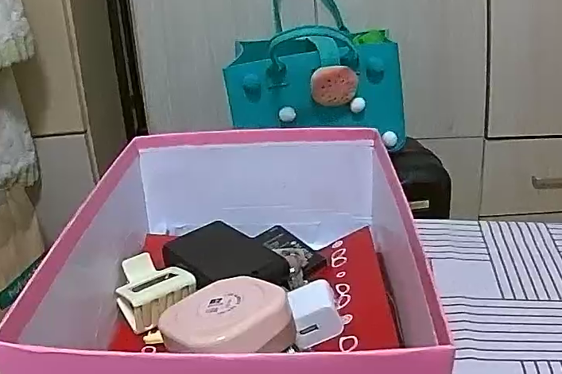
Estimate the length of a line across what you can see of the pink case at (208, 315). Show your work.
True span ≈ 8.3 cm
Opposite edges: (159, 316), (291, 314)
Apparent span = √((291 - 159)² + (316 - 314)²) = 132 px
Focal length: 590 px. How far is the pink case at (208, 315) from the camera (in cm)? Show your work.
Depth = focal length · true span / apparent span = 590 · 8.3 / 132 = 37.1 cm
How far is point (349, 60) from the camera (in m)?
0.945
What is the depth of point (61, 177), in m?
1.377
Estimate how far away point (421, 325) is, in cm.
29.7
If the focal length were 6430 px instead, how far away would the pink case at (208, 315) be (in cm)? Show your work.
Depth = focal length · true span / apparent span = 6430 · 8.3 / 132 = 404.3 cm
